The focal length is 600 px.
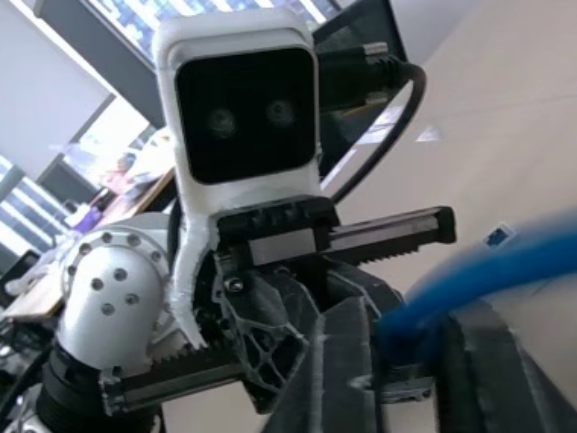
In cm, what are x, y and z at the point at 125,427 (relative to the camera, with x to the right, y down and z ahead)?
(-8.0, 10.4, 29.7)

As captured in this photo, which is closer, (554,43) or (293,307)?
(293,307)

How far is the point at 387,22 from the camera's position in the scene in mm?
964

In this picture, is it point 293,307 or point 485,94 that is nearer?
point 293,307

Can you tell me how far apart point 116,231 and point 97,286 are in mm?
26

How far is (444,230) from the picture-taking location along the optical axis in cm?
20.1

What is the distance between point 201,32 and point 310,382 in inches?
5.09

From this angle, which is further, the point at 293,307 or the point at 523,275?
the point at 293,307

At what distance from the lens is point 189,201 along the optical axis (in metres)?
0.198

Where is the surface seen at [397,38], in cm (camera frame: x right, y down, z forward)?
(17.6, -28.6, 96.9)

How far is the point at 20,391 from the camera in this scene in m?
0.315

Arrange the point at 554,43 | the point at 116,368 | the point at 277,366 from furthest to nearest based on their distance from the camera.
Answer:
the point at 554,43
the point at 116,368
the point at 277,366

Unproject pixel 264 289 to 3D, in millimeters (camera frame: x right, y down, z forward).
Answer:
(-6, 21, 173)

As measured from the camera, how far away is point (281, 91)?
18.6cm

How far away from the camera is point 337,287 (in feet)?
0.595

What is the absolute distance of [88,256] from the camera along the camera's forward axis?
282 millimetres

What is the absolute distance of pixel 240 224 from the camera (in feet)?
0.610

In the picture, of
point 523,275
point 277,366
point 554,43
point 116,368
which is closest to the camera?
point 523,275

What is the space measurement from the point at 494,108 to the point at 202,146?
0.369 meters

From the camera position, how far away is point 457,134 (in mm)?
512

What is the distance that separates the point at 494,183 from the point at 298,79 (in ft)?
0.848

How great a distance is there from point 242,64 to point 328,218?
0.053 m
